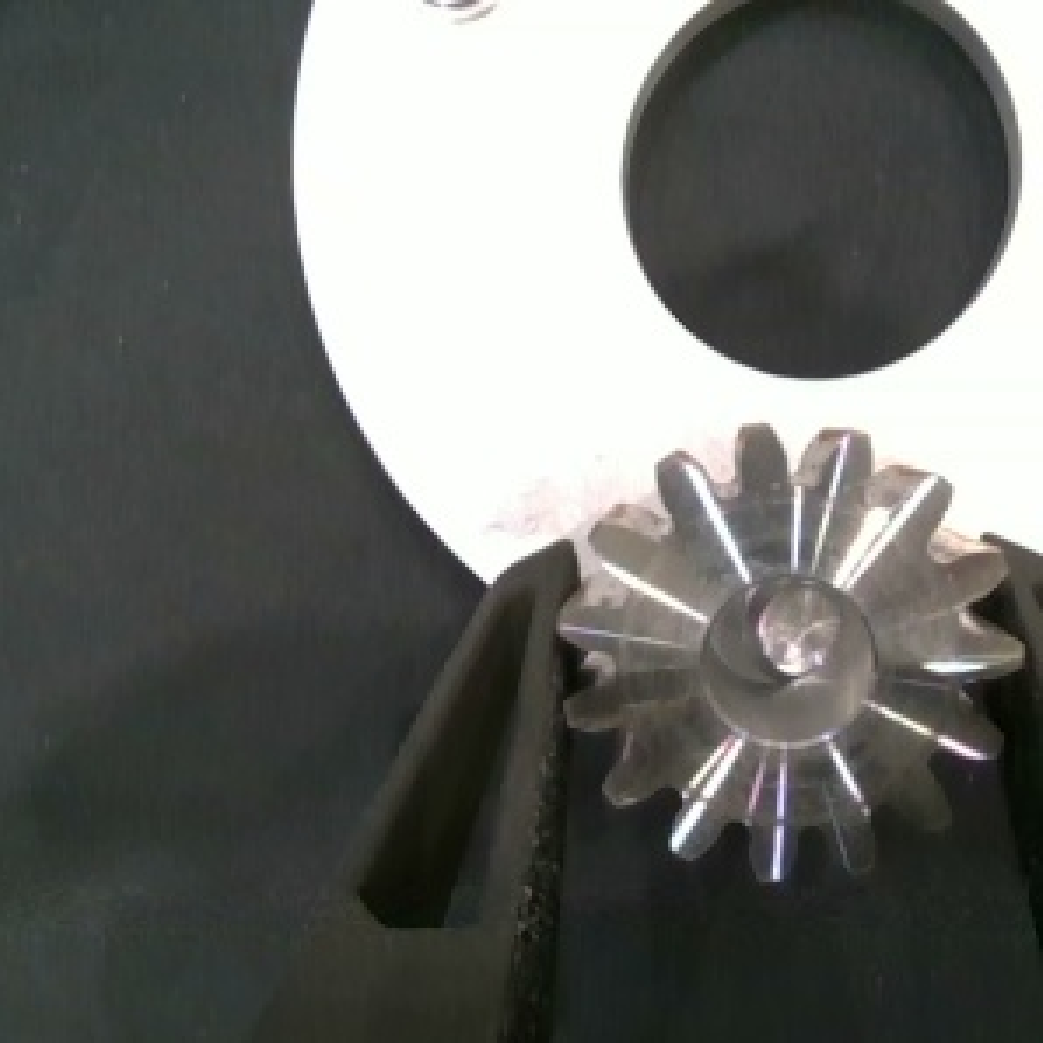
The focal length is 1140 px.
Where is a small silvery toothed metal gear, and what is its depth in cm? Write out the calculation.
Position in the image: (785, 645)
Edges: (589, 668), (1007, 634)
Apparent size = √((1007 − 589)² + (668 − 634)²) = 419 px
Real size ≈ 3.9 cm
Depth = focal length × real size ÷ apparent size = 1140 × 3.9 ÷ 419 = 10.6 cm
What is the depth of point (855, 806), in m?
0.10
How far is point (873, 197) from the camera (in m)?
0.14
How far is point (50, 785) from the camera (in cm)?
17.6
